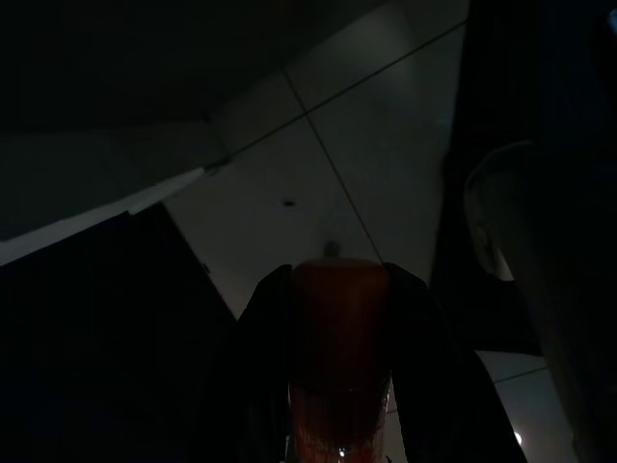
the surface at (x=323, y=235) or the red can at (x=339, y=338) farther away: the surface at (x=323, y=235)
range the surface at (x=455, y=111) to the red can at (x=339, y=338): 25 inches
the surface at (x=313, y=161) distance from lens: 29 inches
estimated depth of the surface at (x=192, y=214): 33 inches
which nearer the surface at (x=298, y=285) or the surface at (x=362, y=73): the surface at (x=298, y=285)
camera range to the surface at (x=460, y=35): 24 inches
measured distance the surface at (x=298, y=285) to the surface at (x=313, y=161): 26 inches
